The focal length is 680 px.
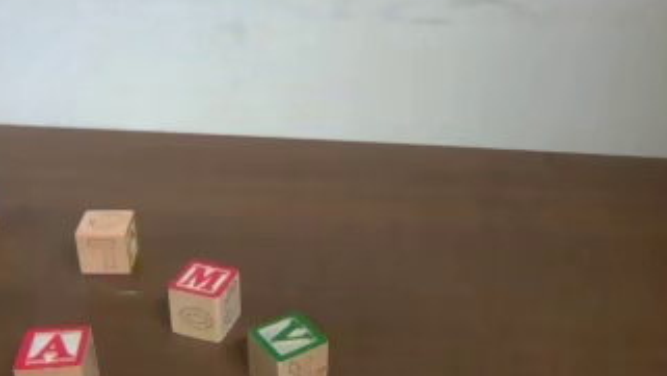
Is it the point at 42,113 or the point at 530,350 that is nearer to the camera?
the point at 530,350

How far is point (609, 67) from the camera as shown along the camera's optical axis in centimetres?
59.3

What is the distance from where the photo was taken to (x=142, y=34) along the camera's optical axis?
58.8cm

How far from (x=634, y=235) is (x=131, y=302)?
1.175ft

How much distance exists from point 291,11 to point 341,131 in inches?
4.61

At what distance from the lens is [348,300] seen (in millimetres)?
411

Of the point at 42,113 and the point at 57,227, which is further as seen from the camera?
the point at 42,113

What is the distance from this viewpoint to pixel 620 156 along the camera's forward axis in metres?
0.62

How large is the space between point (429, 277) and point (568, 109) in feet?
0.87

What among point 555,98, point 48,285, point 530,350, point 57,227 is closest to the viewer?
point 530,350

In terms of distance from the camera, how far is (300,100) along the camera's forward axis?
2.012 ft

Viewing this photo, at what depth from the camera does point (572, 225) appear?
50.8cm

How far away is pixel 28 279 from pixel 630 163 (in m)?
0.51

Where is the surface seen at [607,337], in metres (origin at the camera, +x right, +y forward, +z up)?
(0.161, 0.389, -0.088)

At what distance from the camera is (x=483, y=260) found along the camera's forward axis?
45.7cm

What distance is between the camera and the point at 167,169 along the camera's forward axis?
56.1 cm

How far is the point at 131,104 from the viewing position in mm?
617

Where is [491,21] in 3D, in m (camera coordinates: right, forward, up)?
(0.134, 0.577, 0.140)

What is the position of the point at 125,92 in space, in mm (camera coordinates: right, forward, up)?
(-186, 612, 85)

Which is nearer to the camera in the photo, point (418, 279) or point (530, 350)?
point (530, 350)

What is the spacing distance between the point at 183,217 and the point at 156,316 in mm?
117

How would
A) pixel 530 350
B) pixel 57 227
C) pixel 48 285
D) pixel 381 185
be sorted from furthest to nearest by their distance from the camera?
pixel 381 185, pixel 57 227, pixel 48 285, pixel 530 350

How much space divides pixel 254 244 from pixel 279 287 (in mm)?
54
